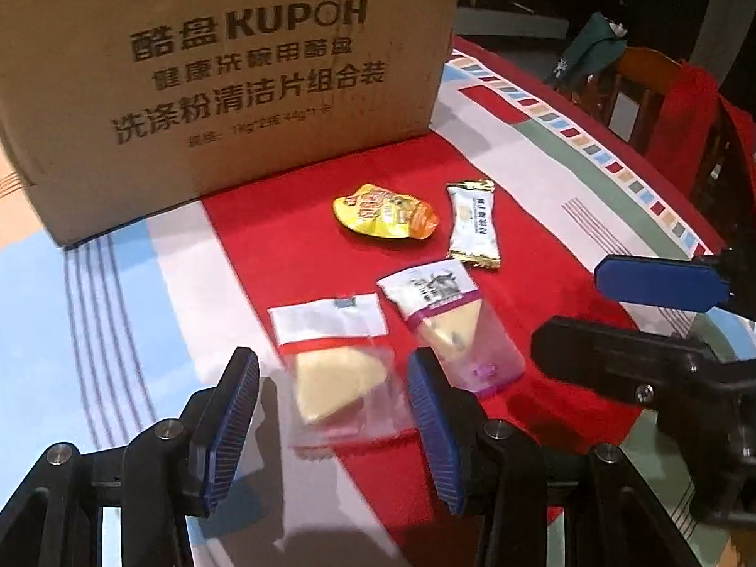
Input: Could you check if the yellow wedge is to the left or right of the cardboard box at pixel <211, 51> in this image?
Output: right
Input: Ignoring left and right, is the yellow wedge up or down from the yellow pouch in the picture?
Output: down
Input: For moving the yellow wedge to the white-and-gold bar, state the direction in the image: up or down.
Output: up
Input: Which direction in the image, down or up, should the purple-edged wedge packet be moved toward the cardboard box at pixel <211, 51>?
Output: up
